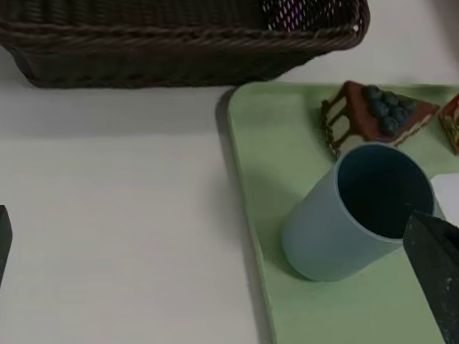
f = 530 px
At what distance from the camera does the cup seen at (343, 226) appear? ~33.5 centimeters
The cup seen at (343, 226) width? ~6.2 centimeters
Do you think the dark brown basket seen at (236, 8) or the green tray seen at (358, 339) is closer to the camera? the green tray
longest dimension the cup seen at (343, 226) ~11.1 centimeters
